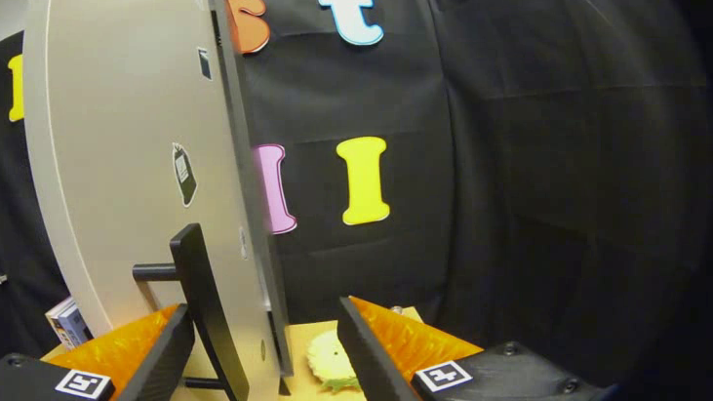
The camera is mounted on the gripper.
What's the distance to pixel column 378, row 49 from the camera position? I'd say 949 mm.
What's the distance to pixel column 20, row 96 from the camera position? I'd say 587 mm.
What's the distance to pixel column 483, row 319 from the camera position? I'd say 1065 mm.
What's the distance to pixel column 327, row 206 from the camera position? I'd say 1044 mm.
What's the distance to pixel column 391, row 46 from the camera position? I'd say 953 mm.
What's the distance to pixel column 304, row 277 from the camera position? I'd say 1081 mm.
